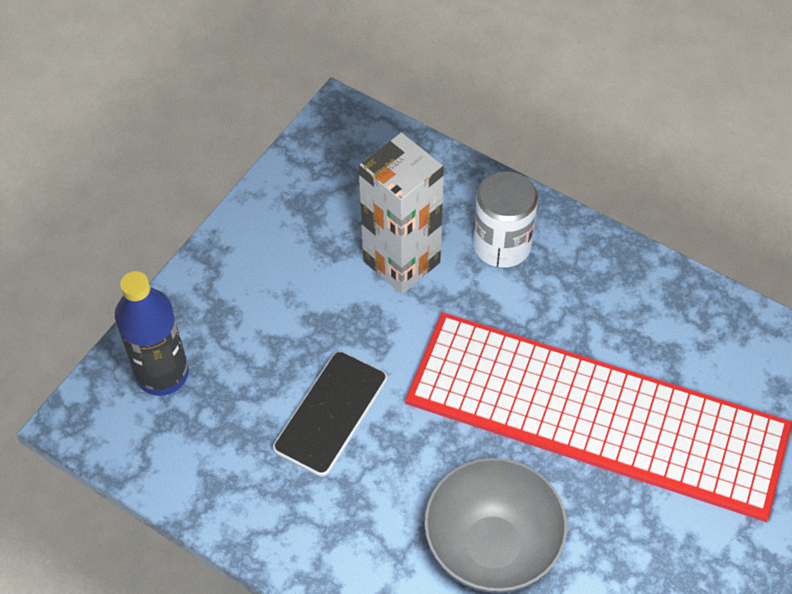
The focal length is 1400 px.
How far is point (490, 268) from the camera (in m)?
1.76
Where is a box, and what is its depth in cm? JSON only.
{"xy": [401, 212], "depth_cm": 158.7}
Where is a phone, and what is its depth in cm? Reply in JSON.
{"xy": [330, 413], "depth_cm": 164.3}
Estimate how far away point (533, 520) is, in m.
1.56
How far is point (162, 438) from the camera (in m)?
1.64
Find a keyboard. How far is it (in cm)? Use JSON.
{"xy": [602, 415], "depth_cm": 162.9}
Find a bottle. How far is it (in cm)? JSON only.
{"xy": [150, 337], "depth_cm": 155.2}
